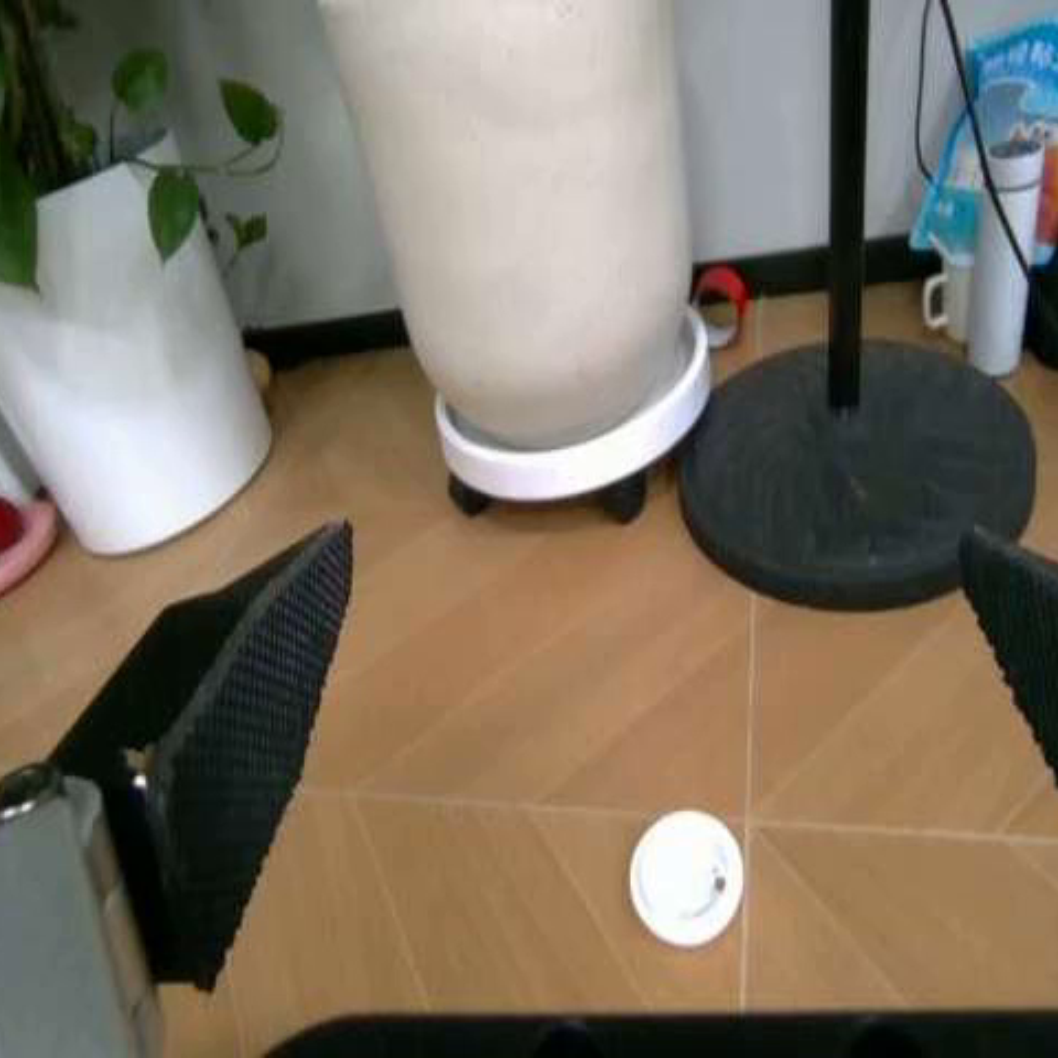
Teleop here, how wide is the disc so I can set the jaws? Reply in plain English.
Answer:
Approximately 0.096 m.
